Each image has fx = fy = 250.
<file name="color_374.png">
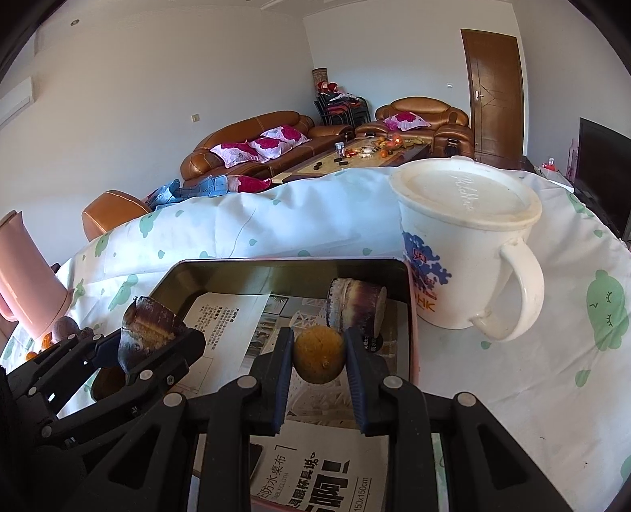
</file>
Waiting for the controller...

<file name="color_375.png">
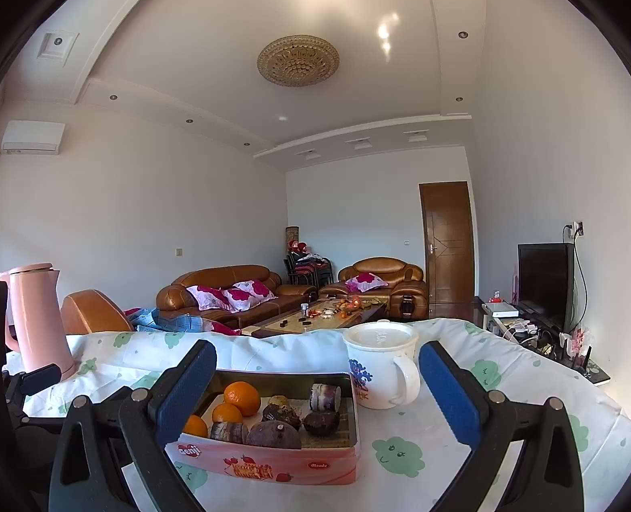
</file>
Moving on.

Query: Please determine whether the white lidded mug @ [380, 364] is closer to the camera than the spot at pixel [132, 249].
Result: Yes.
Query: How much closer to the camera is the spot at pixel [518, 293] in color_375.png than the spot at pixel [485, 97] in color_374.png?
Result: 0.95 m.
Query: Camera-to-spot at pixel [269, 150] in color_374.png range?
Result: 2.37 m.
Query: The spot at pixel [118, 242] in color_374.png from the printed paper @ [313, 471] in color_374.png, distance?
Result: 0.40 m.
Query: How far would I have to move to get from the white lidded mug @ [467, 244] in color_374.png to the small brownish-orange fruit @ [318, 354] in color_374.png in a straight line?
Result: 0.09 m.
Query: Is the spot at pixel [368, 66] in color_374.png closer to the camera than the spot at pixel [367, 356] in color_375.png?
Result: No.
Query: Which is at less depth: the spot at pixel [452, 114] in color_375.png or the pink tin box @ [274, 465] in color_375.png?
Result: The pink tin box @ [274, 465] in color_375.png.
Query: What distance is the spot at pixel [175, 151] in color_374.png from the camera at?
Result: 2.21 m.
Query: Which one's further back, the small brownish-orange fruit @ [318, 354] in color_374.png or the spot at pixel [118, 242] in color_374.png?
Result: The spot at pixel [118, 242] in color_374.png.
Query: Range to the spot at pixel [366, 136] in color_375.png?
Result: 3.60 m.
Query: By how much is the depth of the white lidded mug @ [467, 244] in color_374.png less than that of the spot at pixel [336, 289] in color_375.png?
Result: 3.40 m.
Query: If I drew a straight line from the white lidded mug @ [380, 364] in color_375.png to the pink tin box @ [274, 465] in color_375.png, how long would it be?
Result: 0.16 m.
